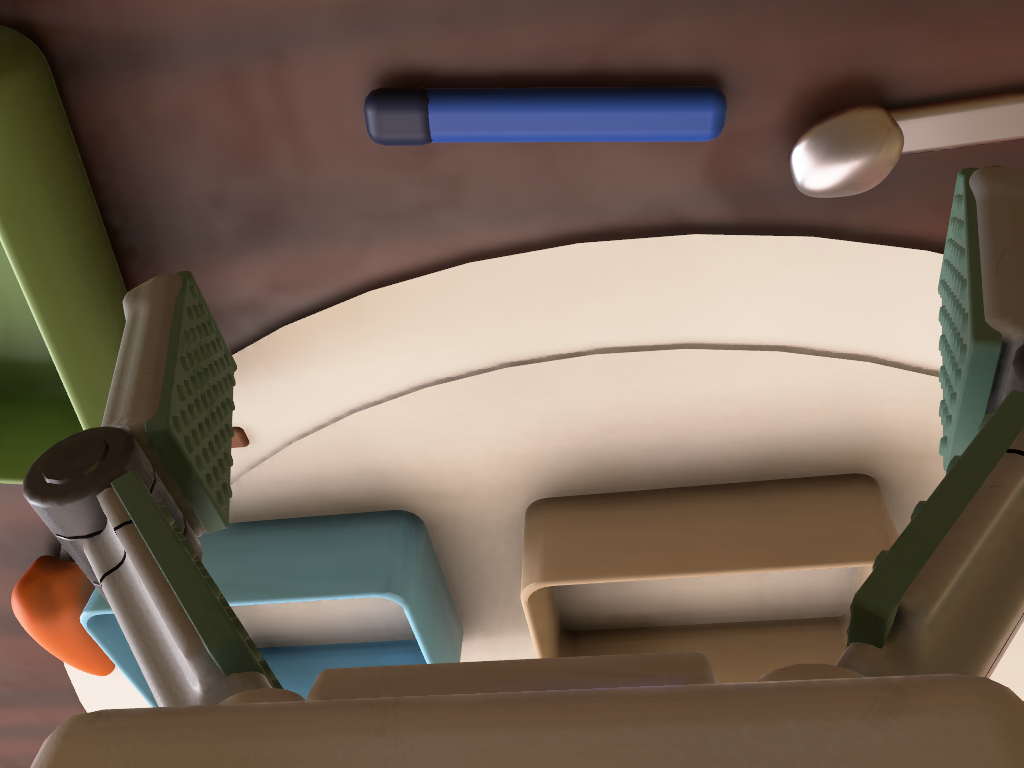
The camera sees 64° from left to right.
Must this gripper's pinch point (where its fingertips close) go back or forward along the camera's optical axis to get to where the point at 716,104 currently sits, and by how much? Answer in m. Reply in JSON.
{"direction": "forward", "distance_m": 0.052}

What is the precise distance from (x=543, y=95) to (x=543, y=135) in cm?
1.0

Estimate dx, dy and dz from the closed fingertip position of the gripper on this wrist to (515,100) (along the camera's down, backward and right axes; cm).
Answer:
(-5.3, -5.4, -0.8)

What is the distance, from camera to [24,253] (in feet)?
0.690

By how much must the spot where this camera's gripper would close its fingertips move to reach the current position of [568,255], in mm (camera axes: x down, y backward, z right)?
(-18, -88, 8)

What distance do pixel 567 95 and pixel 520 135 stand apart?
0.62 inches

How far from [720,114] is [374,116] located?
8.9 cm

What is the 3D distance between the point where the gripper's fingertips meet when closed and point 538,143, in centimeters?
8.4

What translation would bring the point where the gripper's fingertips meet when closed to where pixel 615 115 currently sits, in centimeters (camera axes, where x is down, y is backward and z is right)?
(-4.9, -5.4, 1.8)

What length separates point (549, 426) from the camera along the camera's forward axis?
0.937ft

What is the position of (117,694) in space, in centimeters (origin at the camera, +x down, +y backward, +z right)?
(16.1, -42.4, -20.4)

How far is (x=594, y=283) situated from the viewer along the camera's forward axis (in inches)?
9.85

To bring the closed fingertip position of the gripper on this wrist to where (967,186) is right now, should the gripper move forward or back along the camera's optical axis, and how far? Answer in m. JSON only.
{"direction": "back", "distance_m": 0.024}

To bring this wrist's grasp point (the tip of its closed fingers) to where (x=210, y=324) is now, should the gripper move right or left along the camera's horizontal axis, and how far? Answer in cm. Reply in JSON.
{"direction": "left", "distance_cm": 6.8}

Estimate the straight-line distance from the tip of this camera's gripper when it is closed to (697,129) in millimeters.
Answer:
82

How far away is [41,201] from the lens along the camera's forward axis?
0.216 m

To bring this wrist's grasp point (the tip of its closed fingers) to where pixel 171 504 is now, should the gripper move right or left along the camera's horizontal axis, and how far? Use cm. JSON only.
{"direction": "left", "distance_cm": 6.1}

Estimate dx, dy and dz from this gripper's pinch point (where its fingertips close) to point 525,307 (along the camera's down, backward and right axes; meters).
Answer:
(-0.004, -0.100, -0.004)

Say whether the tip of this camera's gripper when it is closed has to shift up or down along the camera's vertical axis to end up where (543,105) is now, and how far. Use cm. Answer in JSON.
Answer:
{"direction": "up", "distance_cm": 5.1}

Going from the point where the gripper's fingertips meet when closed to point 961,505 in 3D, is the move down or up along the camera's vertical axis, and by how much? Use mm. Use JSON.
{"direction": "down", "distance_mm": 33}
